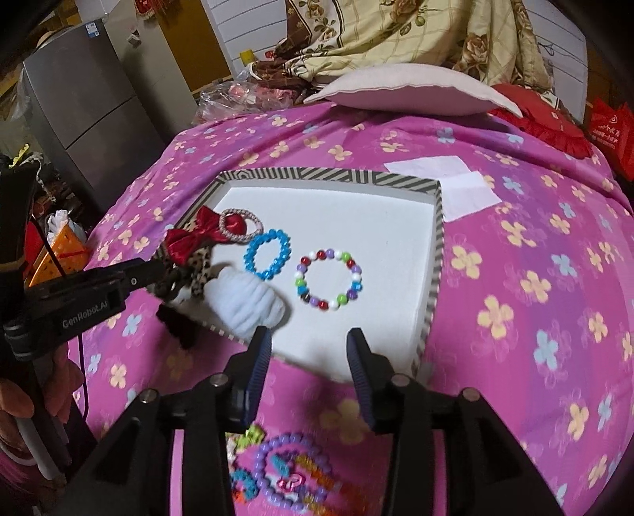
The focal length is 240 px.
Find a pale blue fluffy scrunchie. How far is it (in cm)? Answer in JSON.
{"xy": [245, 303], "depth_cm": 19.3}
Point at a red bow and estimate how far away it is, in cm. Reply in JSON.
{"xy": [181, 242], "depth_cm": 27.2}
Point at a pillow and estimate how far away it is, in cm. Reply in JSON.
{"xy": [412, 88], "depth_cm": 30.8}
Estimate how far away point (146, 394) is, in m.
0.064
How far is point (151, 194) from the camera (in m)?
0.513
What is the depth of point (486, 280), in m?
0.191
